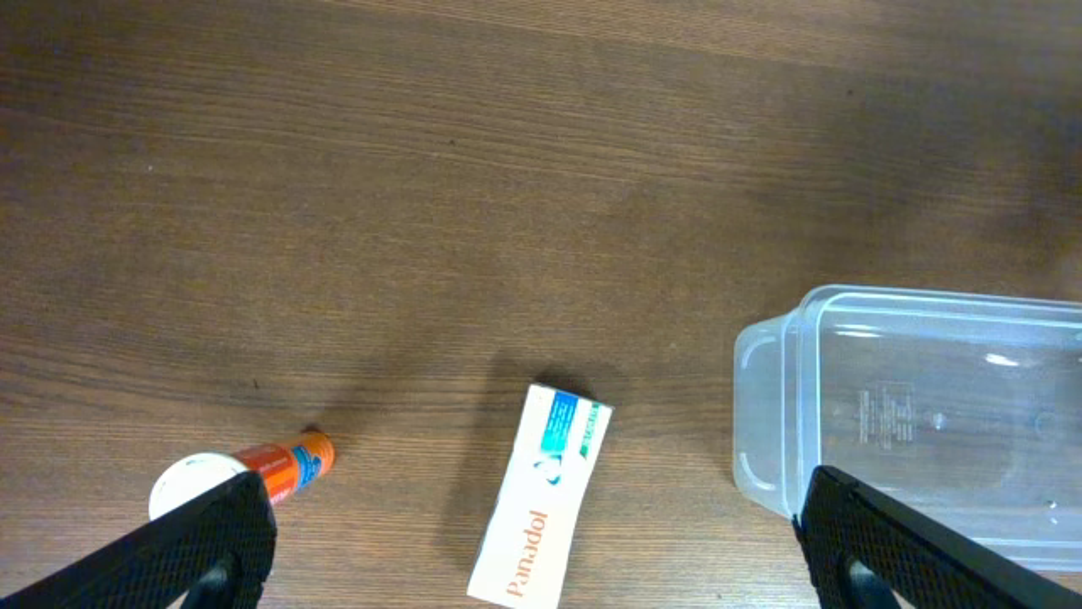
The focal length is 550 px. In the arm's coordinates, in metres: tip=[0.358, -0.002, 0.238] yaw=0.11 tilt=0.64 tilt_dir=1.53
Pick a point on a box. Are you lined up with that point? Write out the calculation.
Box: pixel (516, 581)
Going straight down, the gripper lands at: (493, 428)
Error right in the picture ≈ 0.013 m
Error up in the picture ≈ -0.081 m
Picture right, in the arm's axes = (cos(yaw), sin(yaw)) = (cos(0.11), sin(0.11)) = (0.994, 0.110)
Picture up, in the arm's axes = (-sin(yaw), cos(yaw)) = (-0.110, 0.994)
Move = error right × picture right + error up × picture up = 0.013 × (0.994, 0.110) + (-0.081) × (-0.110, 0.994) = (0.022, -0.079) m
Target = tip + move = (0.358, -0.002) + (0.022, -0.079) = (0.380, -0.081) m
Length of the move = √(0.022² + (-0.079)²) = 0.082 m
Lined up (within 0.02 m)? 0.082 ≥ 0.02, so no
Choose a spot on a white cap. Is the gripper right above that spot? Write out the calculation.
White cap: pixel (200, 471)
Going straight down, the gripper lands at: (493, 428)
Error right in the picture ≈ -0.107 m
Error up in the picture ≈ -0.009 m
Picture right, in the arm's axes = (cos(yaw), sin(yaw)) = (cos(0.11), sin(0.11)) = (0.994, 0.110)
Picture up, in the arm's axes = (-sin(yaw), cos(yaw)) = (-0.110, 0.994)
Move = error right × picture right + error up × picture up = -0.107 × (0.994, 0.110) + (-0.009) × (-0.110, 0.994) = (-0.105, -0.021) m
Target = tip + move = (0.358, -0.002) + (-0.105, -0.021) = (0.253, -0.023) m
Length of the move = √((-0.105)² + (-0.021)²) = 0.107 m
Lined up (within 0.02 m)? 0.107 ≥ 0.02, so no
